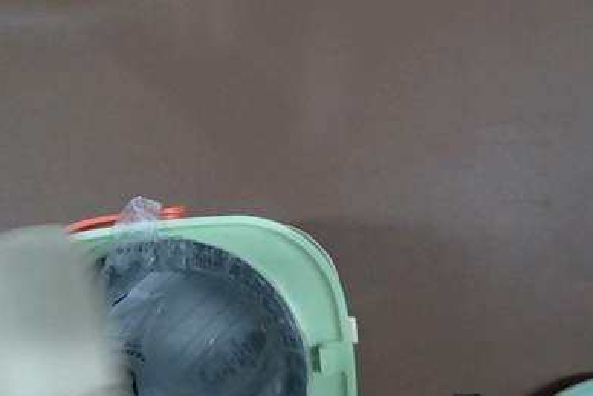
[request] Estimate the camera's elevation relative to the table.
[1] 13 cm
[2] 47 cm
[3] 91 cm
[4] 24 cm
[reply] [2] 47 cm
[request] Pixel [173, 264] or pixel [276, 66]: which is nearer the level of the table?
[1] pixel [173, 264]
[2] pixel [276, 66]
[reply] [2] pixel [276, 66]
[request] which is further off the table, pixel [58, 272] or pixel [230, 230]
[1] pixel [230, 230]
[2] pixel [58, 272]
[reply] [2] pixel [58, 272]
